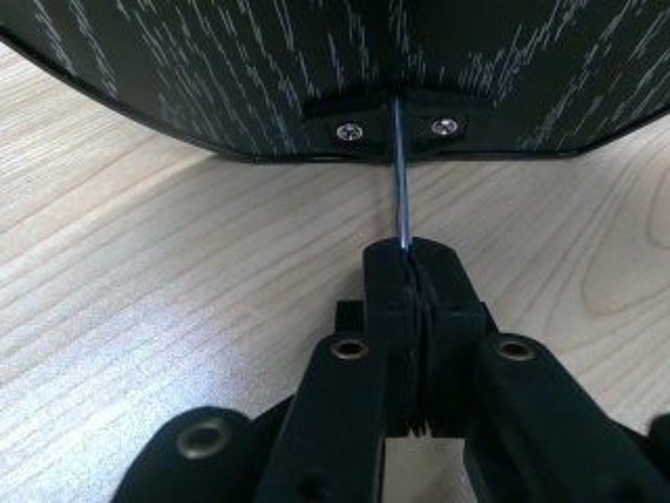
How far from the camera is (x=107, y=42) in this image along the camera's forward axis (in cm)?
9.1

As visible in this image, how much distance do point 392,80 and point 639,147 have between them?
96 millimetres

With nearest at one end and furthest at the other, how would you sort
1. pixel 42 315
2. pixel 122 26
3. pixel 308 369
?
pixel 308 369, pixel 122 26, pixel 42 315

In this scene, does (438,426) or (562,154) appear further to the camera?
(562,154)

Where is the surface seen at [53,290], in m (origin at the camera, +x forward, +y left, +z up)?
(0.121, 0.073, -0.010)

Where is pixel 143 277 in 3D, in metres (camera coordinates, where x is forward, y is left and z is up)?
(0.121, 0.050, -0.007)

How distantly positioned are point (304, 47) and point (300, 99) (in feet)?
0.033

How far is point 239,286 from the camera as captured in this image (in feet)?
0.387

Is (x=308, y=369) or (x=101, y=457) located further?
(x=101, y=457)

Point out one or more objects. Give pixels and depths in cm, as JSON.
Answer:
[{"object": "dark speckled plate", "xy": [367, 63], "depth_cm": 9.3}, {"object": "thin metal pin", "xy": [400, 166], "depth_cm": 9.5}]

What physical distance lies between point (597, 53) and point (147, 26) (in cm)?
8.8

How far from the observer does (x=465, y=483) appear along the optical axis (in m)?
0.085

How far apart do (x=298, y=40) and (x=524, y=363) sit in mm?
71

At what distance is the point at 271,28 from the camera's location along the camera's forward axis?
0.085 m

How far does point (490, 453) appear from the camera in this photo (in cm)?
6.6

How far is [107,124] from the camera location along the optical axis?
153 millimetres

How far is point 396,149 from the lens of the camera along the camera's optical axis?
9.3 cm

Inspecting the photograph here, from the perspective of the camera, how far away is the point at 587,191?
0.126 m
